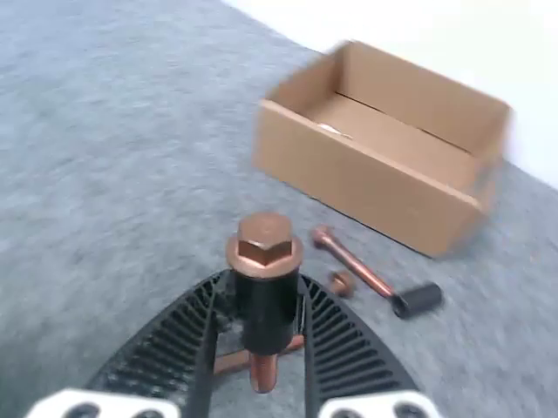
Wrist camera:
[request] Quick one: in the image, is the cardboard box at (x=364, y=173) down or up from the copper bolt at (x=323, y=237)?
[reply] Up
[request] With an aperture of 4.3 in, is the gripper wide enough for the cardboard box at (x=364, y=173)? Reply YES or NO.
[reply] NO
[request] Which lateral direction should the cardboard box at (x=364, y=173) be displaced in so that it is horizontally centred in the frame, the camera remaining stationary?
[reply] Left
